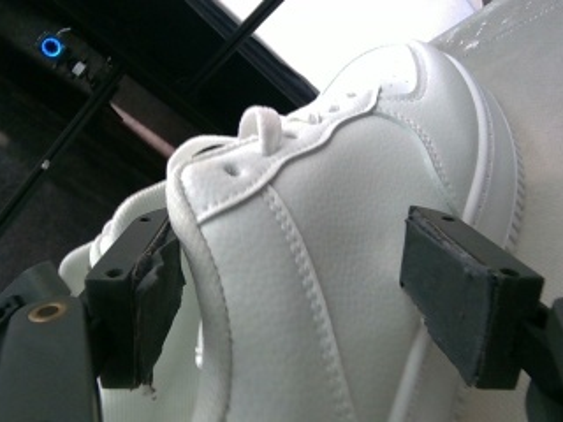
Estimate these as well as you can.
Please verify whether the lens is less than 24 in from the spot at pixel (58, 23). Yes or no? no
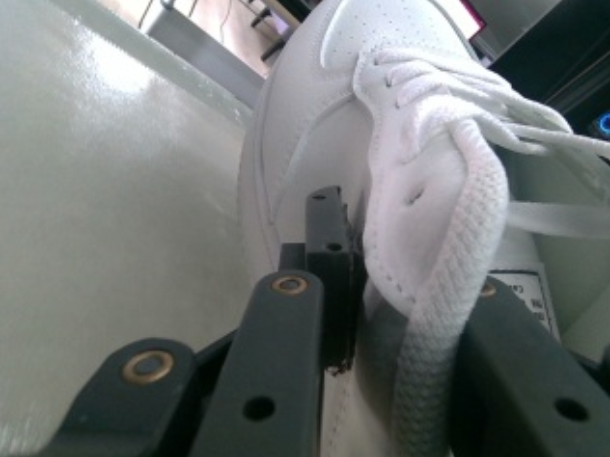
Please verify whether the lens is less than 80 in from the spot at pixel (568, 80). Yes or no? yes
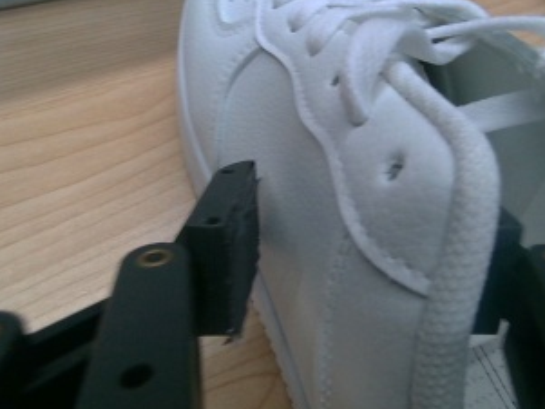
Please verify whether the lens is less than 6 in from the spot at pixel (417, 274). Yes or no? yes
